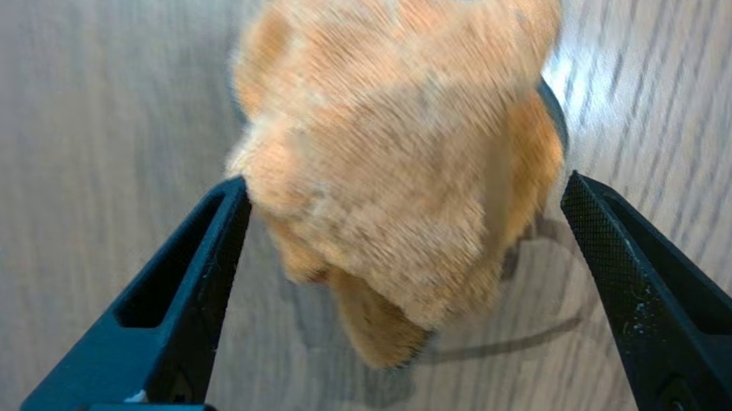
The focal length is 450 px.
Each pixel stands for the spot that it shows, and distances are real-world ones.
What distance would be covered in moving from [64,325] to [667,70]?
30.4cm

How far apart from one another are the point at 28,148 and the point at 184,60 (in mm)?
91

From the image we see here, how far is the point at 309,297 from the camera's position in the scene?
0.685ft

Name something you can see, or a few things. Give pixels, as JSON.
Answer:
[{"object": "cloth", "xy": [394, 159]}]

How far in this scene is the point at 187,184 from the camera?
20.1 cm

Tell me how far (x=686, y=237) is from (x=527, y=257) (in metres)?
0.064

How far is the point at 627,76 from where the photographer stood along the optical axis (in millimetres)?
163

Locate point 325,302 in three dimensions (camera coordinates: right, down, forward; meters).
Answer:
(-0.020, 0.045, 0.207)

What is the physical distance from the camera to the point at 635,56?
0.161 metres

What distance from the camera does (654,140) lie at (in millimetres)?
168

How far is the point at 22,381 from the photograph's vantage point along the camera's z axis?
252 mm

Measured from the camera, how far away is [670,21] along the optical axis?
156 millimetres

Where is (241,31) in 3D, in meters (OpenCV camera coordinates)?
(-0.050, -0.070, 0.178)

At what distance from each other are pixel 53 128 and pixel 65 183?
0.085 feet

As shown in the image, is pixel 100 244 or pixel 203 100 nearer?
pixel 203 100

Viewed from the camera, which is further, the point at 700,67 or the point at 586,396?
the point at 586,396

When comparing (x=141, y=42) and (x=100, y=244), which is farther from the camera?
(x=100, y=244)

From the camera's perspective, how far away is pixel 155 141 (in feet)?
0.646
